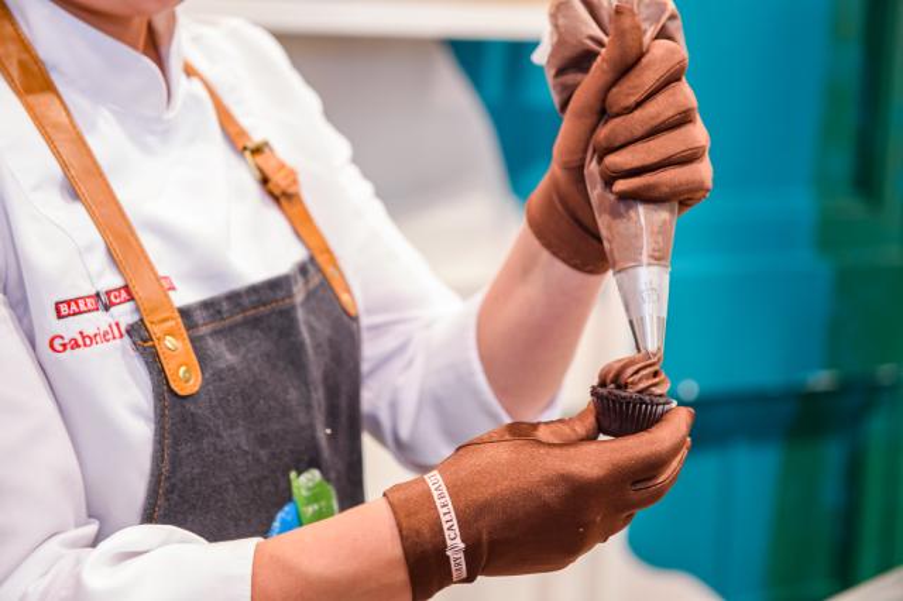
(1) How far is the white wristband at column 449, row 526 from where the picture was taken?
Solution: approx. 42.8 inches
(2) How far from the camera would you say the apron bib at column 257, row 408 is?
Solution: approx. 49.2 inches
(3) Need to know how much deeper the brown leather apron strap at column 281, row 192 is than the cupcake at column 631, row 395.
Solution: approx. 9.5 inches
